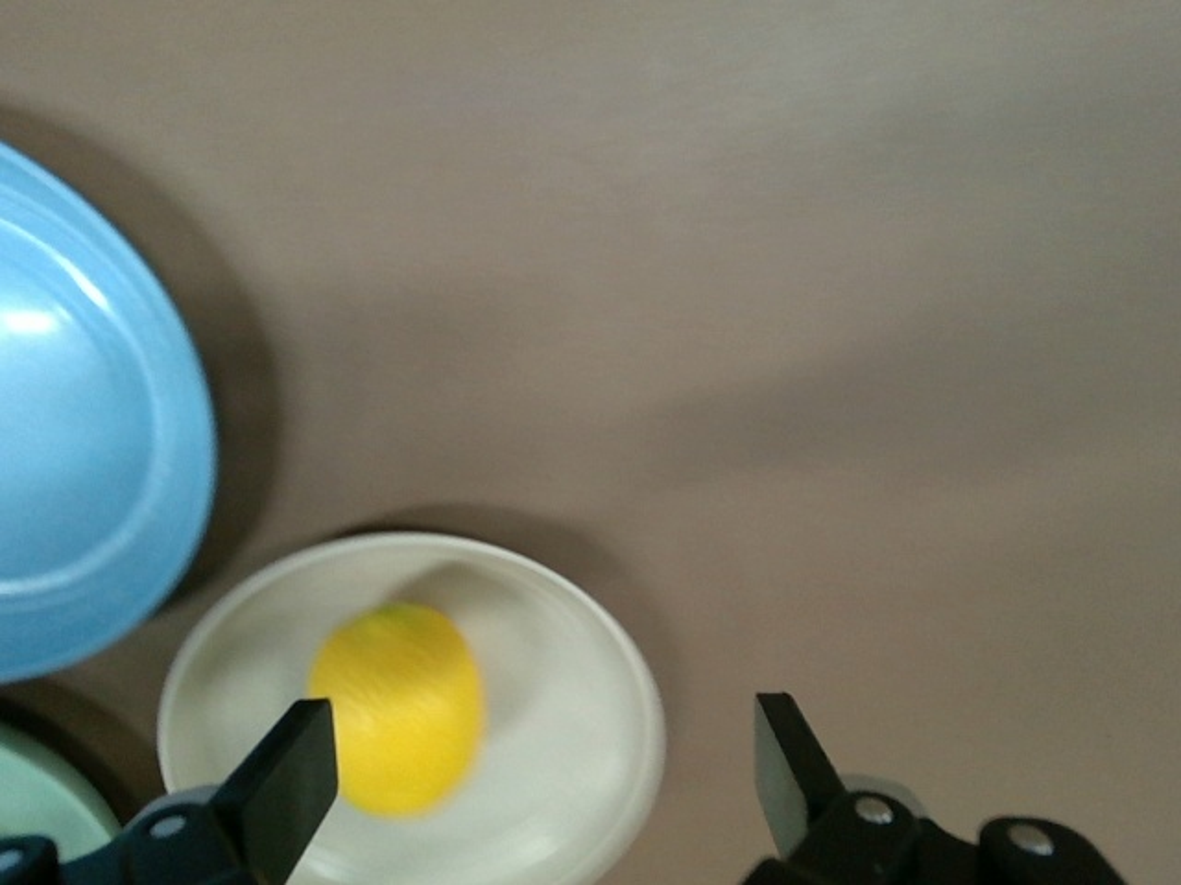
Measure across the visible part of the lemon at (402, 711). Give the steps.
True span ≈ 7.2 cm
Endpoints: (371, 613), (433, 804)
Apparent span = sqrt((433 - 371)^2 + (804 - 613)^2) = 201 px
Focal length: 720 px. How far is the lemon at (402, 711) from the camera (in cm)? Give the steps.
Distance = focal length * true span / apparent span = 720 * 7.2 / 201 = 25.8 cm
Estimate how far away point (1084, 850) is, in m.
0.094
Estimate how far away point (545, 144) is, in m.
0.241
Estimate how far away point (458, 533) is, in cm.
28.1
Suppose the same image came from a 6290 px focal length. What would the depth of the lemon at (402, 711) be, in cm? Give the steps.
Distance = focal length * true span / apparent span = 6290 * 7.2 / 201 = 225.3 cm
